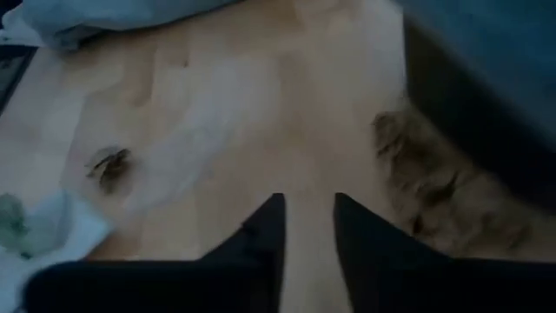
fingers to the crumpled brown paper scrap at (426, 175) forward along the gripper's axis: 6 centimeters.
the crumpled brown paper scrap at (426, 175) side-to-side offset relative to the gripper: Right 8 centimeters.
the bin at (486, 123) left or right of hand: Right.
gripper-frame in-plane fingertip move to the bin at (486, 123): Right 9 centimeters / up 2 centimeters.
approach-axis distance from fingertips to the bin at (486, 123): 4 centimeters.
